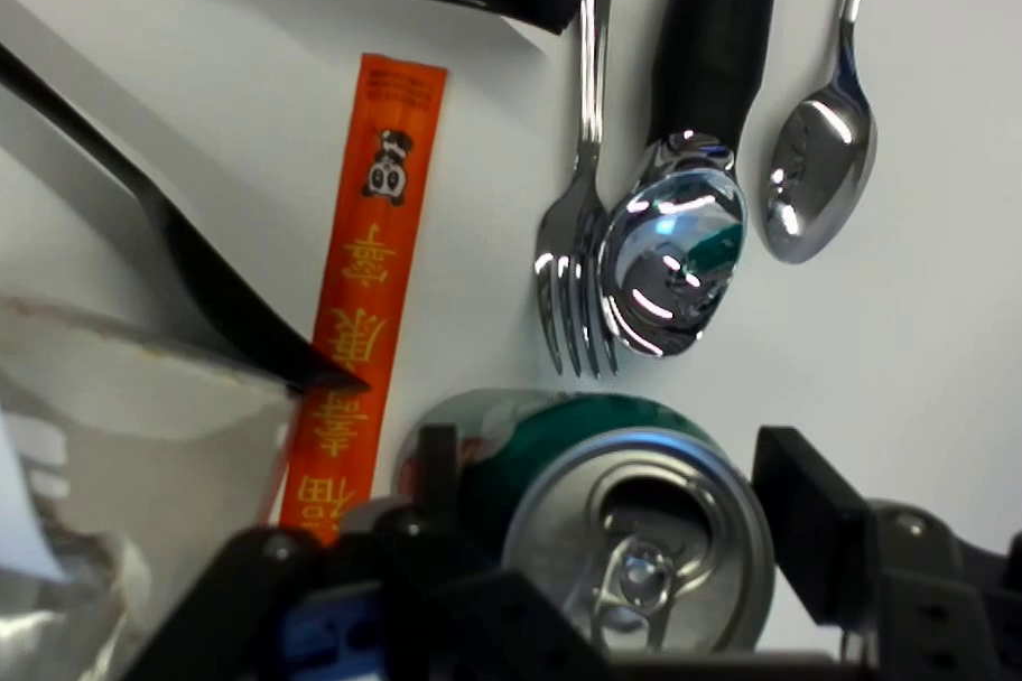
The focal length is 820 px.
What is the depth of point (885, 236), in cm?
30.8
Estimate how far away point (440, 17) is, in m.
0.276
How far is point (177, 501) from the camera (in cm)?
13.1
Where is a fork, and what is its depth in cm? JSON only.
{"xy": [577, 243], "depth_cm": 27.6}
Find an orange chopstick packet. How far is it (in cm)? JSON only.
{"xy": [369, 266], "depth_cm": 27.4}
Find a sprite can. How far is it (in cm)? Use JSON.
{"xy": [644, 546], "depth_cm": 15.6}
